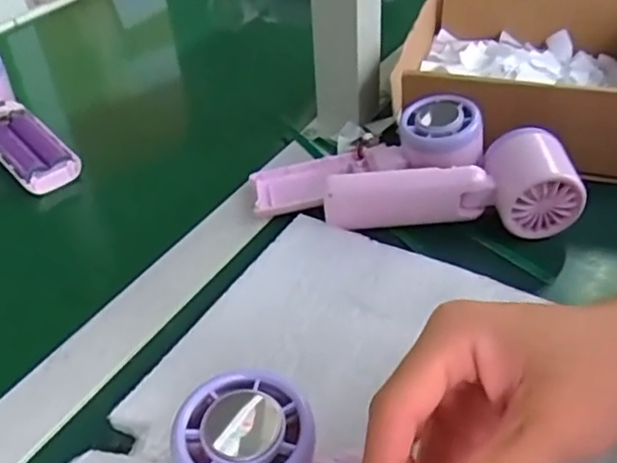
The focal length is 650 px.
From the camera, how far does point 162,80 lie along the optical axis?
36.85 inches

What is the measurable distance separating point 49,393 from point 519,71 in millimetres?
414

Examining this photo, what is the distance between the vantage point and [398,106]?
1.564 ft

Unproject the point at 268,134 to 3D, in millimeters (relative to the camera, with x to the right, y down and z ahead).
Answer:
(-59, -144, 969)

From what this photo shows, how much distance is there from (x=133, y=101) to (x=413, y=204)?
2.103 ft

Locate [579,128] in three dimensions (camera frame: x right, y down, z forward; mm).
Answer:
(194, -74, 448)

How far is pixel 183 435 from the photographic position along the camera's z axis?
0.856ft

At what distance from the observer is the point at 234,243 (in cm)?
43.6

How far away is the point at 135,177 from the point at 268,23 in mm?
348

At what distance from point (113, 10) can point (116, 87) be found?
111 millimetres

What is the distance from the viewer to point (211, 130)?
98.7cm

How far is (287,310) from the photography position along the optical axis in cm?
37.7

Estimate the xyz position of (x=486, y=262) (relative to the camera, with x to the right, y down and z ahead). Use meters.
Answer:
(0.112, 0.019, 0.400)

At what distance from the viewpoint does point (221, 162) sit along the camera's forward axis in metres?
1.023

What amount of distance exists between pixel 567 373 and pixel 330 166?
11.34 inches

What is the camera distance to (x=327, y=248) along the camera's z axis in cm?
41.3

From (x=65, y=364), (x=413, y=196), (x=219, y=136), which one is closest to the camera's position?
(x=65, y=364)

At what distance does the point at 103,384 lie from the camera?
1.174 ft

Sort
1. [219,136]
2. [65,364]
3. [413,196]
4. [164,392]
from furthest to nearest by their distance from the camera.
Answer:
[219,136], [413,196], [65,364], [164,392]

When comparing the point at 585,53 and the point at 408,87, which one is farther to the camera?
the point at 585,53

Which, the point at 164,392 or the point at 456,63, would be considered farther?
the point at 456,63

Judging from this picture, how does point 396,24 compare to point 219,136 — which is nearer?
point 219,136

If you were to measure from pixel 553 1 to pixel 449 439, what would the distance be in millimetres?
484
